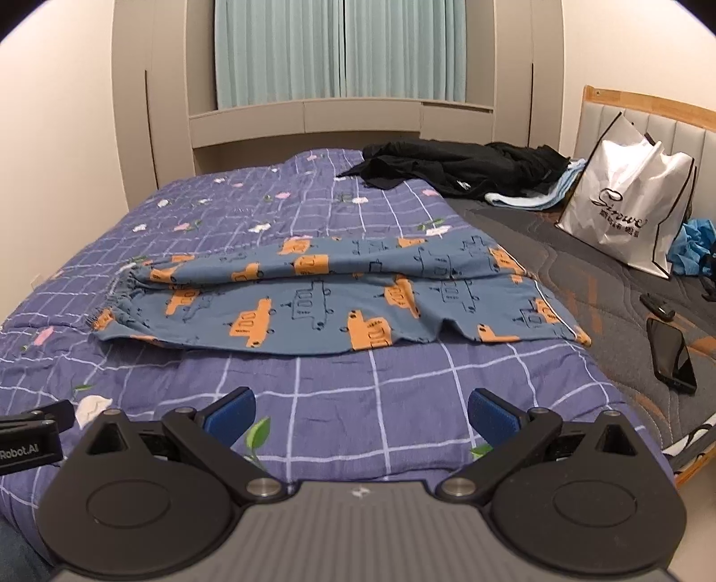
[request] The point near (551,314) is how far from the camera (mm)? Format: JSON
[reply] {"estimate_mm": 358}
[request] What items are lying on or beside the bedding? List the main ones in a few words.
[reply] Patterned blue garment, black clothing, light blue cloth, white bag, phone
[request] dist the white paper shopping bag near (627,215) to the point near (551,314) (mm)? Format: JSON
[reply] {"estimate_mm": 442}
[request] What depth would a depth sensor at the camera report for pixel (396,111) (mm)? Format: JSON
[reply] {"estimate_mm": 1662}
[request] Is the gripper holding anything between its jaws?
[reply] No, the gripper's jaws are open and not holding anything.
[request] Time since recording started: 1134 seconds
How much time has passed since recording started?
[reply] 1134 seconds
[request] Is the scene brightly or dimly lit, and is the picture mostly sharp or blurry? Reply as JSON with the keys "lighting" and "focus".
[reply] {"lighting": "bright", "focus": "mostly sharp"}
